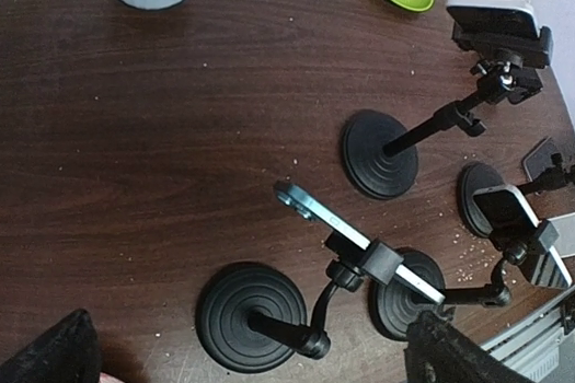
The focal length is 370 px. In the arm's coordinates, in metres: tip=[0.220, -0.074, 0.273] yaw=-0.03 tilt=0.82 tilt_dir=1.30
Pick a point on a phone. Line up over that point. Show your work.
Phone: at (504, 206)
Going straight down, the gripper lands at: (183, 294)
Gap right in the picture: about 0.288 m
Gap up in the picture: about 0.071 m
Picture right, in the arm's axes = (cos(yaw), sin(yaw)) = (cos(-0.03), sin(-0.03)) = (1.000, -0.030)
Picture up, in the arm's axes = (-sin(yaw), cos(yaw)) = (0.030, 1.000)
Move = gap right * picture right + gap up * picture up = 0.288 * (1.000, -0.030) + 0.071 * (0.030, 1.000) = (0.290, 0.062) m
Goal = tip + move = (0.220, -0.074) + (0.290, 0.062) = (0.510, -0.012) m
Distance to move = sqrt(0.290^2 + 0.062^2) = 0.297 m
Already lined up (within 0.02 m)? 0.297 >= 0.02, so no
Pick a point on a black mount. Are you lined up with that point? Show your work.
Black mount: at (379, 154)
Going straight down, the gripper lands at: (183, 294)
Gap right in the picture: about 0.218 m
Gap up in the picture: about 0.158 m
Picture right, in the arm's axes = (cos(yaw), sin(yaw)) = (cos(-0.03), sin(-0.03)) = (1.000, -0.030)
Picture up, in the arm's axes = (-sin(yaw), cos(yaw)) = (0.030, 1.000)
Move = gap right * picture right + gap up * picture up = 0.218 * (1.000, -0.030) + 0.158 * (0.030, 1.000) = (0.223, 0.151) m
Goal = tip + move = (0.220, -0.074) + (0.223, 0.151) = (0.443, 0.077) m
Distance to move = sqrt(0.223^2 + 0.151^2) = 0.269 m
Lined up (within 0.02 m)? 0.269 >= 0.02, so no
